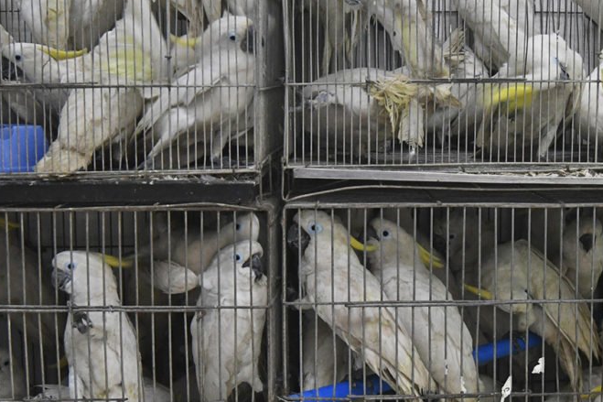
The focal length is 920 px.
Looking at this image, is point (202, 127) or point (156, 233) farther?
point (156, 233)

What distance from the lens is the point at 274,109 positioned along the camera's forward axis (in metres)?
3.19

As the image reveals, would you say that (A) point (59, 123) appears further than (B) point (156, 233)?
No

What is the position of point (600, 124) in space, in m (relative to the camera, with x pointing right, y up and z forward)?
(0.96, 0.24, 2.93)

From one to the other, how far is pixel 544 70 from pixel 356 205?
2.52 ft

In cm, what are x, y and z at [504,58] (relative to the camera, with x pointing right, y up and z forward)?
(69, 49, 312)

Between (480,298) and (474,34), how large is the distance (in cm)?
93

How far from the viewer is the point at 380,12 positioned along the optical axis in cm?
294

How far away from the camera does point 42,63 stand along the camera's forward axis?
2896mm

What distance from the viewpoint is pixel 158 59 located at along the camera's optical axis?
9.53ft

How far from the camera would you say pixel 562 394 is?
2.77 meters

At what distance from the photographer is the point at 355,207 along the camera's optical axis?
2677 millimetres

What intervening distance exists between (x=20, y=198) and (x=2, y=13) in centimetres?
118

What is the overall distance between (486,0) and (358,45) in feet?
1.63

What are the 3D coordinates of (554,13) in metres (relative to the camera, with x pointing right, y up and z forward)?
(0.98, 0.73, 3.53)

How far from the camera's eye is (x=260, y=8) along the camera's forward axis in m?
2.74

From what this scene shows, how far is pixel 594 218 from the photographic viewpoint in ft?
10.4

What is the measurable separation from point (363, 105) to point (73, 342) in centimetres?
114

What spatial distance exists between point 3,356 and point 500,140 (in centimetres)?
191

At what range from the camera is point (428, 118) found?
3.07 meters

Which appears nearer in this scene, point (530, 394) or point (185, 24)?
point (530, 394)
